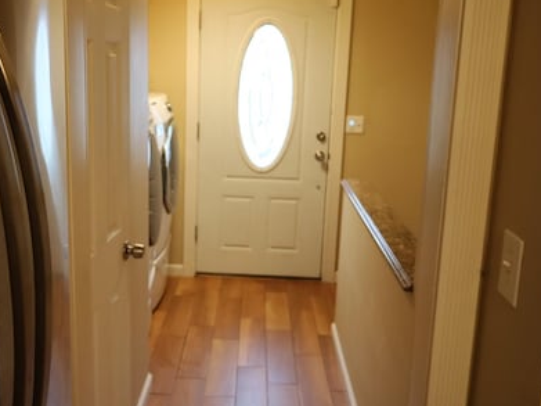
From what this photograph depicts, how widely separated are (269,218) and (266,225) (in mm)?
57

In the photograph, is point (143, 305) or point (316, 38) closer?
point (143, 305)

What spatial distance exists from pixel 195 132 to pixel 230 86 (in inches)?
16.3

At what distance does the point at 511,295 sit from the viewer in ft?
4.04

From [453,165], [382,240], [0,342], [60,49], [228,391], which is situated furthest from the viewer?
[228,391]

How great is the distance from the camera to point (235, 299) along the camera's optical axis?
420cm

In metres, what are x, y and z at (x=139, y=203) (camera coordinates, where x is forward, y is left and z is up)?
(2.52, 0.56, 0.00)

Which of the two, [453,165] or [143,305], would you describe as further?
[143,305]

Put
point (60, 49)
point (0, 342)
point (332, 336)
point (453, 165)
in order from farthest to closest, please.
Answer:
point (332, 336), point (453, 165), point (60, 49), point (0, 342)

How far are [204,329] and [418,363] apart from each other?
2.41 meters

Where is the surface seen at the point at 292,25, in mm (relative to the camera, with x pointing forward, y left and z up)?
(4169, -153, 1237)

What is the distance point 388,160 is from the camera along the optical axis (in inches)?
172

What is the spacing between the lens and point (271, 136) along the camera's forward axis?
440 centimetres

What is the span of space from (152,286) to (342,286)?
118 centimetres

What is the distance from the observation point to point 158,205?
11.5 feet

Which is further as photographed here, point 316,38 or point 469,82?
point 316,38

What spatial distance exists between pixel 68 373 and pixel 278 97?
3339 millimetres

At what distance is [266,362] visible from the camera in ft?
11.1

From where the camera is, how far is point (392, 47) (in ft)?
13.8

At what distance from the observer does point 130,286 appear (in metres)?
2.31

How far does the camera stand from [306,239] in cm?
453

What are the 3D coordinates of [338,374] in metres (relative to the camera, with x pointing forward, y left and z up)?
(3.29, -0.36, -0.91)

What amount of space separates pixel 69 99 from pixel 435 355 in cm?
102
